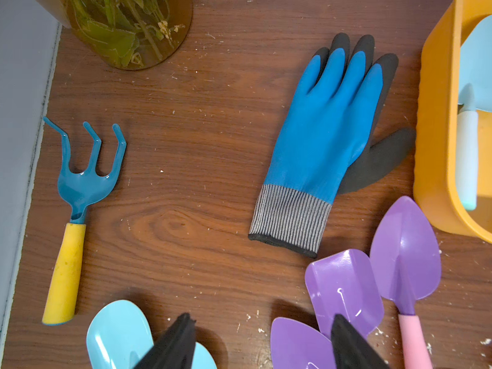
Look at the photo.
Which of left or right would make the claim 'the purple shovel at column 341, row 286 isn't on the gripper's ___' a lie, judging by the camera view?
Answer: Right
If the purple shovel were removed, would the number of items to the right of the gripper, from the camera's view, go down?
Answer: Yes
Which border of the frame, right or left, lies furthest from the blue glove?
Answer: Left
A scan reads the image's pixels row by row starting from the top. Which does it reach first, the blue glove or the purple shovel?
Answer: The blue glove
Suppose the photo is turned upside down. Does the purple shovel end up nearer the bottom than the blue glove?
Answer: No
